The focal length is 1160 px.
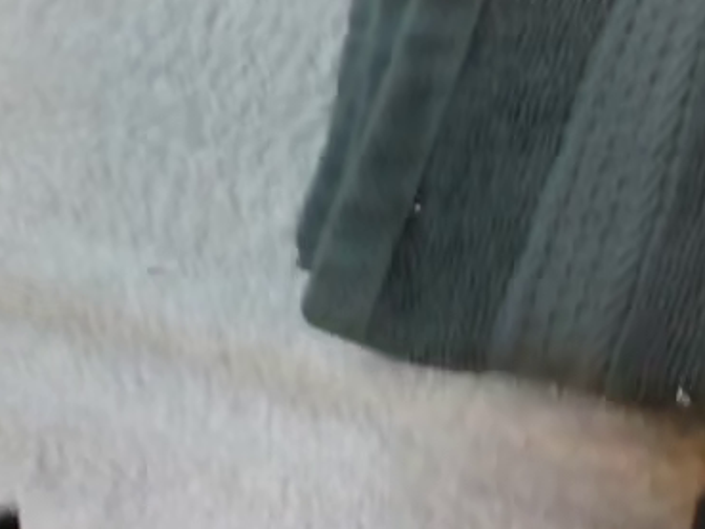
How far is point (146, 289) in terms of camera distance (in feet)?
0.969

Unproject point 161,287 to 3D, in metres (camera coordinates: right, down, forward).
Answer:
(-0.049, 0.006, 0.293)

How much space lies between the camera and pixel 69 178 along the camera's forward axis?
30.5 centimetres

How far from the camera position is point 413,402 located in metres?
0.265

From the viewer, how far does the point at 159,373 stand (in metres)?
0.294

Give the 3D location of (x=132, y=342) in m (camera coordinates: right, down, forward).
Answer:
(-0.057, 0.020, 0.298)

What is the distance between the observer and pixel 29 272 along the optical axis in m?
0.311

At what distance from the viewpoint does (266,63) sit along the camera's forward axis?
28.1 cm

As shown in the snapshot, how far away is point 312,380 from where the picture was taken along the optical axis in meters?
0.276

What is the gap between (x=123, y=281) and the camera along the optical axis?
298mm

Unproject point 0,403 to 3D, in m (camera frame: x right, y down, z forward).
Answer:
(-0.097, 0.039, 0.319)

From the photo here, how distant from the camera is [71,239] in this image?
30.5cm
